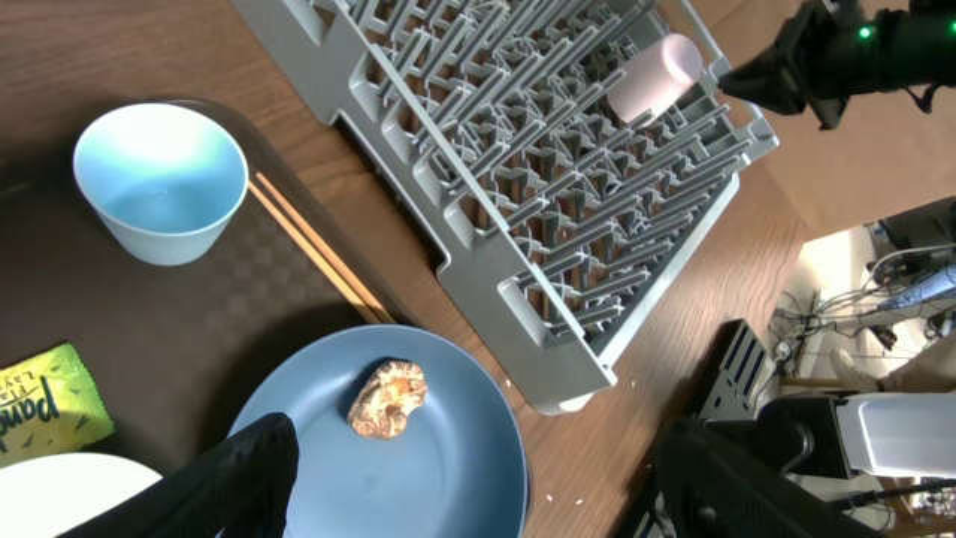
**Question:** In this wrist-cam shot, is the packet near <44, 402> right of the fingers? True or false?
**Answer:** false

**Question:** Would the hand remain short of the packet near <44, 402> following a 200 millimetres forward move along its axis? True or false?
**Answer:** false

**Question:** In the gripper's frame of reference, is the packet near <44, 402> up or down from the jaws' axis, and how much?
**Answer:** down 106 millimetres

